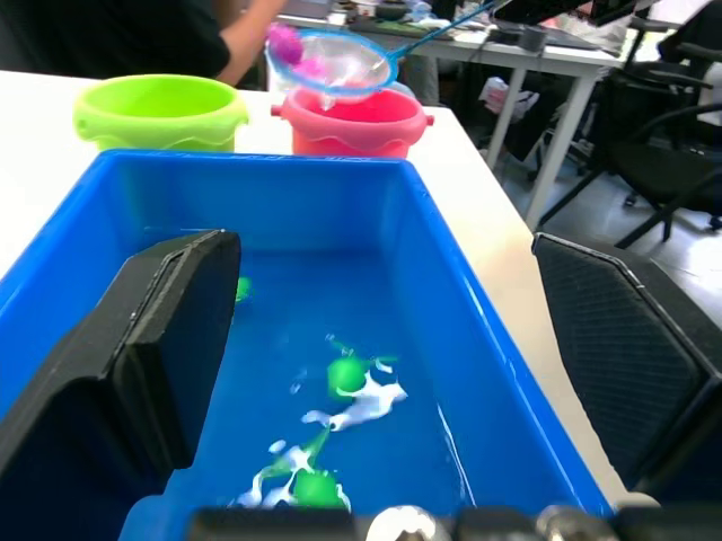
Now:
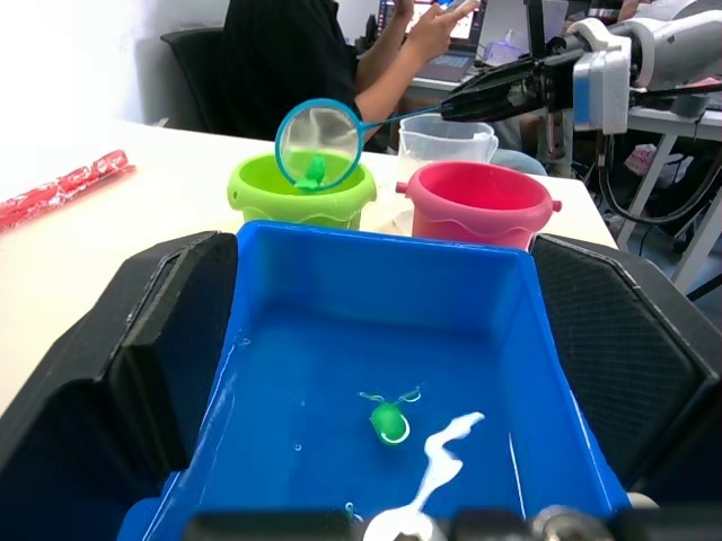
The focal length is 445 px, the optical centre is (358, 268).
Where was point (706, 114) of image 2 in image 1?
[547, 48]
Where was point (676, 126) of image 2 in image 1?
[523, 60]
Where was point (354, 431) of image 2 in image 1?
[258, 352]
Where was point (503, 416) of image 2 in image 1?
[402, 316]
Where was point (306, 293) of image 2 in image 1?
[185, 227]
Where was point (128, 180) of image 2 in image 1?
out of view
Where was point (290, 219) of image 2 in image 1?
[154, 145]
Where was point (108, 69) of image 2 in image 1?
out of view
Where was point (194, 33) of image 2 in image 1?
out of view
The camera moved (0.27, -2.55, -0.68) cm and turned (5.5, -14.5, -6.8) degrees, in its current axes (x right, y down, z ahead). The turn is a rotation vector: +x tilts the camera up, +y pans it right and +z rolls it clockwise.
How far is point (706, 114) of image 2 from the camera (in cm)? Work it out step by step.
Match in image 1: (547, 48)
Lens distortion: too large to triangulate
Estimated depth: about 104.7 cm
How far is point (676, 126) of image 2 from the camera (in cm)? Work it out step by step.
Match in image 1: (523, 60)
Lens distortion: small
With the camera's turn undone = (523, 60) rotated by (-5.5, 14.5, 6.8) degrees = (682, 114)
Parallax in y = 114 - 126 = -12 px
Pixels from centre = 114 - 268 = -154 px
Depth = (focal length * move down - pixels from centre * move ahead) / parallax = (445 * (-2.55) - (-154) * (-0.68)) / (-12) = (-1134.75 - 104.72) / (-12) = -1239.47 / (-12) = 103.3 cm
